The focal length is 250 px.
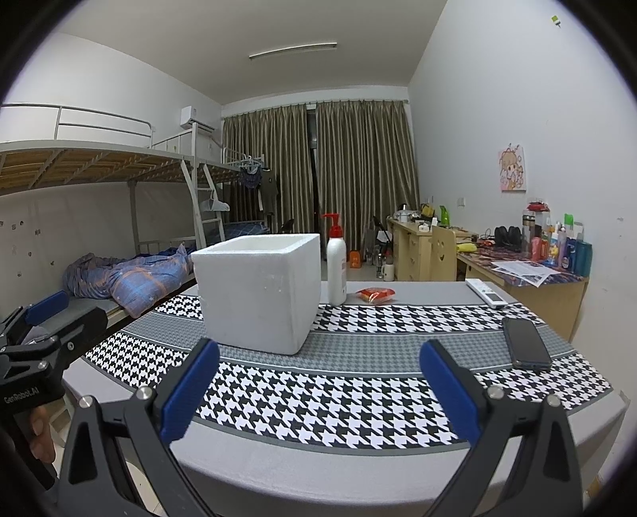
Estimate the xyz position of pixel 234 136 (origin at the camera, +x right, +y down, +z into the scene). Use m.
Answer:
(-1.544, -2.465, 3.783)

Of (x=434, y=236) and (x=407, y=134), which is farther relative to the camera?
(x=407, y=134)

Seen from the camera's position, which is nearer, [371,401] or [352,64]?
[371,401]

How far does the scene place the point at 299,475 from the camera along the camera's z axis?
162 mm

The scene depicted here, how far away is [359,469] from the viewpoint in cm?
16.6

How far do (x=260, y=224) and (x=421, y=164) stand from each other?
273.5 cm

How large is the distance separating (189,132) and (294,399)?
2472 mm

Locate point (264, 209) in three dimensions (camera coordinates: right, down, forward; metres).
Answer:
(-0.860, -0.970, 3.698)

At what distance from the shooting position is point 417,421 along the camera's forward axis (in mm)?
214

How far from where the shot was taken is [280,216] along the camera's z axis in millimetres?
4055

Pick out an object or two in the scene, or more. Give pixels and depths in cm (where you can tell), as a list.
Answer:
- small red soft packet (375, 294): 53.1 cm
- dark phone (526, 343)
- remote control (487, 293): 49.8 cm

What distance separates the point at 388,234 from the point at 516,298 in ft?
9.247

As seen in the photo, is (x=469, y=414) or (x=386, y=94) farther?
(x=386, y=94)

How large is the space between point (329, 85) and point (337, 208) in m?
2.259

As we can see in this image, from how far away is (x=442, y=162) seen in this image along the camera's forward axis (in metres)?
2.399

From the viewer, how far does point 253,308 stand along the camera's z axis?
34.5 centimetres

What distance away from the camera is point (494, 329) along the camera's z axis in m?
0.369

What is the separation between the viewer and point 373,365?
0.325 meters
